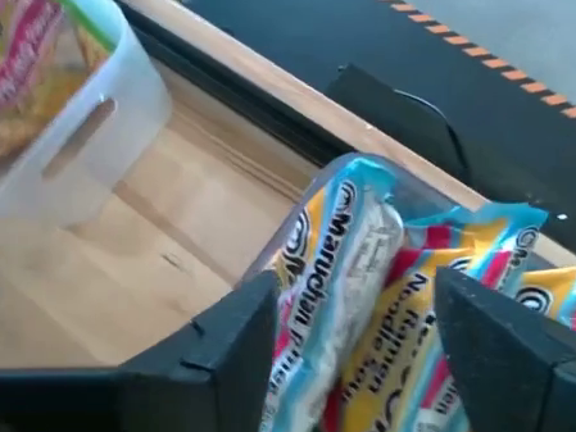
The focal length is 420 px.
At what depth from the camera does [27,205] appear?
0.251m

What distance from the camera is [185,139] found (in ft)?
0.977

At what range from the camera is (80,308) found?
11.20 inches

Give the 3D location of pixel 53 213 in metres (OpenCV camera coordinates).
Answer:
(-0.148, -0.002, 0.274)

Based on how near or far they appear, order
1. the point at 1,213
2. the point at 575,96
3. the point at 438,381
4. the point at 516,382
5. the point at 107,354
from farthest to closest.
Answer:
the point at 575,96 → the point at 107,354 → the point at 1,213 → the point at 438,381 → the point at 516,382

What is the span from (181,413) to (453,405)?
0.122 metres

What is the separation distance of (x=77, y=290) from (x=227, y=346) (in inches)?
10.16

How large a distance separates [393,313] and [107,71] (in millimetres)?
198

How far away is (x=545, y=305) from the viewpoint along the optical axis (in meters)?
0.138

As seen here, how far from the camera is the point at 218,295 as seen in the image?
271 mm

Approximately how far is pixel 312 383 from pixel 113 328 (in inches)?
6.86

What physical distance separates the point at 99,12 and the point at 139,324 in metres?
0.199

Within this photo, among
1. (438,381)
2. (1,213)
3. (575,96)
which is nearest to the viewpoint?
(438,381)

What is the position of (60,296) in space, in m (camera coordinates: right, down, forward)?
(-0.151, 0.054, 0.289)

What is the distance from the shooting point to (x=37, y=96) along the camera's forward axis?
0.270 m

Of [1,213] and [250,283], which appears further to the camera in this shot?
[1,213]

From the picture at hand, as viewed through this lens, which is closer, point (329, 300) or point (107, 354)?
point (329, 300)

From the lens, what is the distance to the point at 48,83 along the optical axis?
269 millimetres

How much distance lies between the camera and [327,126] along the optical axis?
26.1 centimetres

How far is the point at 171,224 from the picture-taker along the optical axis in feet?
0.939

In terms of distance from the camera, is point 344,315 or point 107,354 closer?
point 344,315

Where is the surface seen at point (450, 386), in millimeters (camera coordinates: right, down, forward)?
(57, 59, 140)

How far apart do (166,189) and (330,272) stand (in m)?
0.176
